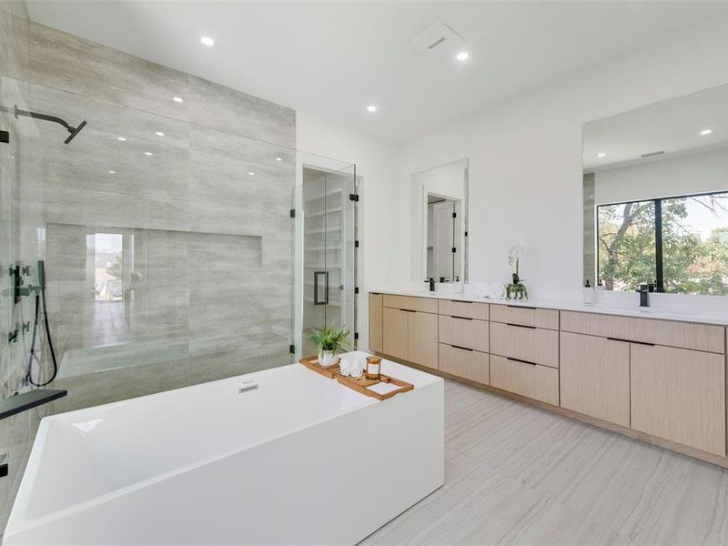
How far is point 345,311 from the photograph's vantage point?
142 inches

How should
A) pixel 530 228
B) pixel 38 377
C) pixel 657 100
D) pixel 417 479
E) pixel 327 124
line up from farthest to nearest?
pixel 327 124 → pixel 530 228 → pixel 657 100 → pixel 38 377 → pixel 417 479

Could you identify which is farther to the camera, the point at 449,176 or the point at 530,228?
the point at 449,176

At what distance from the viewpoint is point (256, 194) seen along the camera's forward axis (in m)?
3.02

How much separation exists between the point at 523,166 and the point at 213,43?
2.86 meters

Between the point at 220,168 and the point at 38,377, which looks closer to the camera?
the point at 38,377

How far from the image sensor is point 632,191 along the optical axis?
2581 millimetres

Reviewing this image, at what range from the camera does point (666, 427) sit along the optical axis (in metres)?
2.07

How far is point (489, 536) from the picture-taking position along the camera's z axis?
1.49 meters

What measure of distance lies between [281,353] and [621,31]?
3662 millimetres

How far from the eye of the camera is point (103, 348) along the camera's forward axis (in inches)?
93.2

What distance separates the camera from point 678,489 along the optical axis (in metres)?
1.77

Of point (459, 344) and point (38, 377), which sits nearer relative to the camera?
point (38, 377)

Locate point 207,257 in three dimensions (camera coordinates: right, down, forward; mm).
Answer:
(-1281, -131, 2778)

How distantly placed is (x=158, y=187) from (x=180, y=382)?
4.92ft

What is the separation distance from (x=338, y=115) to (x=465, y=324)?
103 inches

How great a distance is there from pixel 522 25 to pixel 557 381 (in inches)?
103

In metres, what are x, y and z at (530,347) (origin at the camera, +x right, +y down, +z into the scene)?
(1.38, 0.61, 2.74)

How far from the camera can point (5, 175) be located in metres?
1.65

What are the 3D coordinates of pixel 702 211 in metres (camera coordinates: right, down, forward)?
(2.35, -0.43, 2.26)

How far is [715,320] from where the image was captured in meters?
1.90

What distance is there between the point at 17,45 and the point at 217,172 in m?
1.25

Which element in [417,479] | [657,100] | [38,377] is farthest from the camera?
[657,100]
